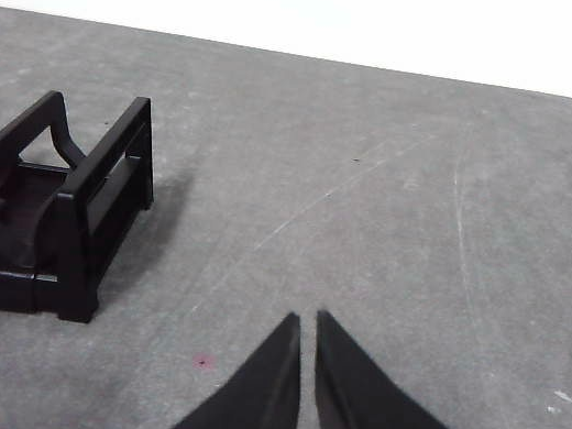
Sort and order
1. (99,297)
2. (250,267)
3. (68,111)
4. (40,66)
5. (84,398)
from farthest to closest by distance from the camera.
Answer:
(40,66) → (68,111) → (250,267) → (99,297) → (84,398)

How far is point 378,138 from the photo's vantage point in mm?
497

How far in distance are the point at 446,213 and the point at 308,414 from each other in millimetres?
221

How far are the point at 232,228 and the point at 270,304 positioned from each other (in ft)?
0.245

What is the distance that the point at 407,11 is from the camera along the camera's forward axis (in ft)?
2.144

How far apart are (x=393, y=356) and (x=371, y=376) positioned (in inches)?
7.57

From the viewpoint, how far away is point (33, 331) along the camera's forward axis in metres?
0.254

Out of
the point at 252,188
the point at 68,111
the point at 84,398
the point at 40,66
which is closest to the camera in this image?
the point at 84,398

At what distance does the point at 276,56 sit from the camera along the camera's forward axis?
672 mm

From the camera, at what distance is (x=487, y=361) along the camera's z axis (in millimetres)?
274

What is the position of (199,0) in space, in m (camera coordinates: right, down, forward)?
(-0.114, -0.284, 0.663)

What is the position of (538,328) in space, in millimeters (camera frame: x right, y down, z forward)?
(155, 70, 300)

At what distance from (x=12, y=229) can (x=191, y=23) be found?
0.464m

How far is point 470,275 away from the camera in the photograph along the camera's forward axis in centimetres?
33.4

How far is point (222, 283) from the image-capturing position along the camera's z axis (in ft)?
0.979

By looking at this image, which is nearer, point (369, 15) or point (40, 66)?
point (40, 66)

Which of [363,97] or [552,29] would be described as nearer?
[363,97]

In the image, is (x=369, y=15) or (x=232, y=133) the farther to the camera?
(x=369, y=15)

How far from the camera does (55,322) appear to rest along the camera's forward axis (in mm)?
260

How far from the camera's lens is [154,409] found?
0.744 ft

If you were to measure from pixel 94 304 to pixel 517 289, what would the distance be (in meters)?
0.263

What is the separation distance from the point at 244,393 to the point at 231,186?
0.310 metres

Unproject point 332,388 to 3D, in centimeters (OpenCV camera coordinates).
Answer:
(0.9, 3.2, 9.0)
